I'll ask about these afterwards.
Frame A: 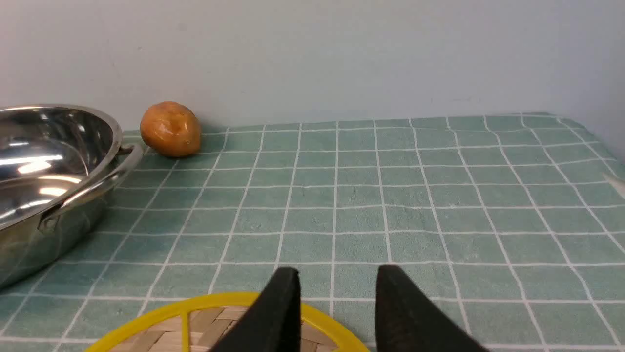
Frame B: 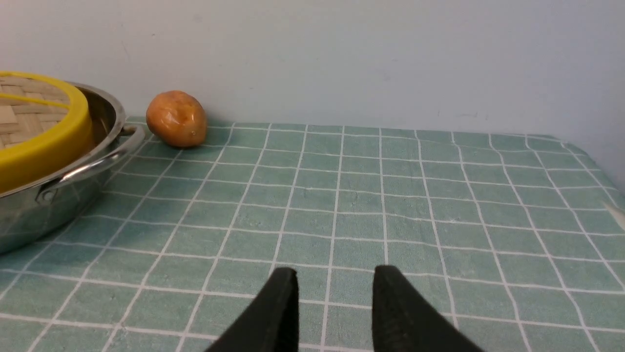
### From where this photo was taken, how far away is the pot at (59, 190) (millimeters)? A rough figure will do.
~340 millimetres

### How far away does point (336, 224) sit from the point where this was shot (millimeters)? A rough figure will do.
~411 millimetres

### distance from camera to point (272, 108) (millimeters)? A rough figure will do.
~582 millimetres

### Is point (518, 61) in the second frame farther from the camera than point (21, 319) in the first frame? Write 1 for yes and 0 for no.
1

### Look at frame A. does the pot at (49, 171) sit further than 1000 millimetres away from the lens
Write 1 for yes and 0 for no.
0

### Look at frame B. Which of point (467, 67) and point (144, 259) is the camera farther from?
Point (467, 67)

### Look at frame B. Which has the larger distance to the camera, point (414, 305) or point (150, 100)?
Point (150, 100)

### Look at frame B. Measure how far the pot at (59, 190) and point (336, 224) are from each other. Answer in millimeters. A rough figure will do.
~228 millimetres

